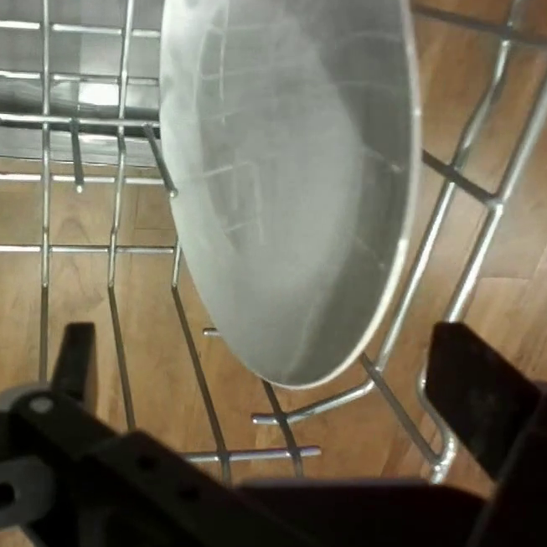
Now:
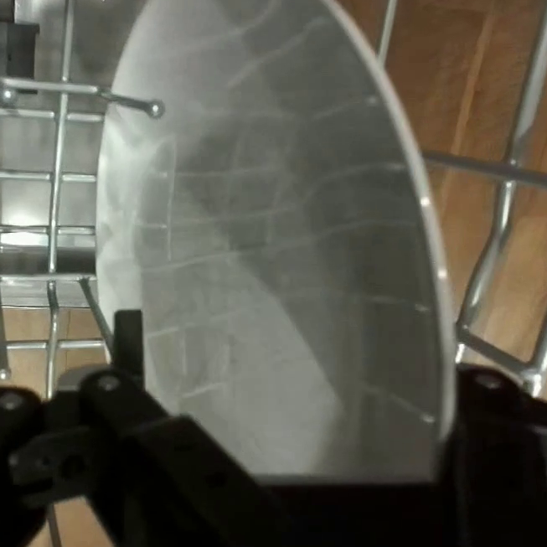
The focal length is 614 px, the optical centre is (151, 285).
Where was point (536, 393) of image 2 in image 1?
[495, 219]
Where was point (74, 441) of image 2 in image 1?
on the gripper
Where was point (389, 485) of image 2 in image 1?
on the gripper
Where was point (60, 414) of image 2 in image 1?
on the gripper
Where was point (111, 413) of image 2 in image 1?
on the gripper
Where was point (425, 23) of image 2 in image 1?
out of view
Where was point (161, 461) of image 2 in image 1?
on the gripper
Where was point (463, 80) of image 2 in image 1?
out of view
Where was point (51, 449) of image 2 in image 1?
on the gripper
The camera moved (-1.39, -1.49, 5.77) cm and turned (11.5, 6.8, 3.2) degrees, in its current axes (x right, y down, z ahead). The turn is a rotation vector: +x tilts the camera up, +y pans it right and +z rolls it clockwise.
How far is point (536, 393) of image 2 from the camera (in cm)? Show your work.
In image 1: (495, 219)
Lens distortion: small
With the camera's turn undone = (495, 219) rotated by (-11.5, -6.8, -3.2) degrees = (403, 327)
Parallax in x = 403 - 536 = -133 px
Pixels from centre = 403 - 151 = 252 px
Depth = (focal length · move right - pixels from centre · move ahead) / parallax = (614 · (-1.39) - 252 · 5.77) / (-133) = (-853.46 - 1454.04) / (-133) = -2307.5 / (-133) = 17.3 cm
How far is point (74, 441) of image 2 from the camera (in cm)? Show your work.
In image 1: it moves with the camera, so can't triangulate
Depth ≈ 11.5 cm
